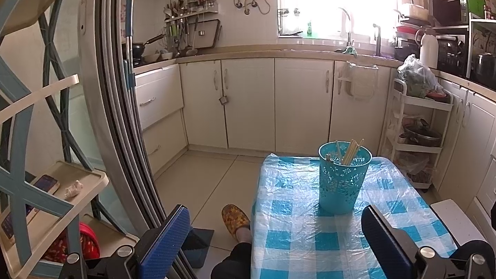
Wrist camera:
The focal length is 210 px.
Query: Please estimate the real-world length of the teal perforated holder at (344, 178), taking its longest visible dimension. Use inches.
Result: About 8in
Query: So how far away from us is the yellow patterned slipper at (235, 216) in this picture in inches?
Result: About 37in
Query: From this vantage point, how far off is the small checkered table at (331, 254) in inches?
Result: About 16in
Query: How far apart are the yellow patterned slipper at (235, 216) and the teal perforated holder at (344, 178) in real space, point to point in inches?
Result: About 25in
